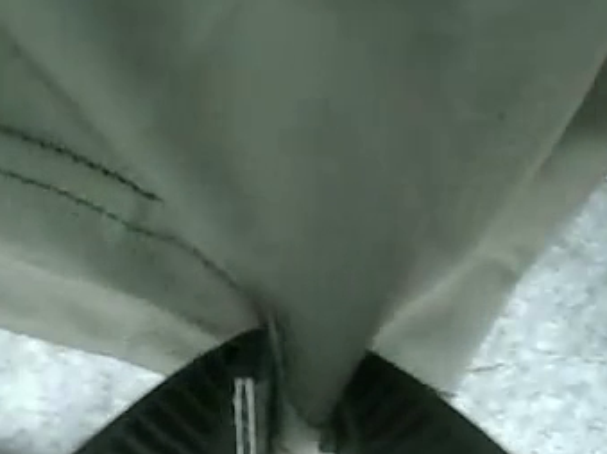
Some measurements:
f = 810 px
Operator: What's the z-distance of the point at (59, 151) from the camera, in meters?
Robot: 0.127 meters
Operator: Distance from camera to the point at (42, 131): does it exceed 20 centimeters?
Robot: no
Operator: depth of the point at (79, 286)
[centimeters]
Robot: 13.5 centimeters
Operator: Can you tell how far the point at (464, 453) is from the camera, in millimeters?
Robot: 101 millimeters
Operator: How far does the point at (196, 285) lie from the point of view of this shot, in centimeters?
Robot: 13.8 centimeters
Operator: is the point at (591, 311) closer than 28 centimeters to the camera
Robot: yes
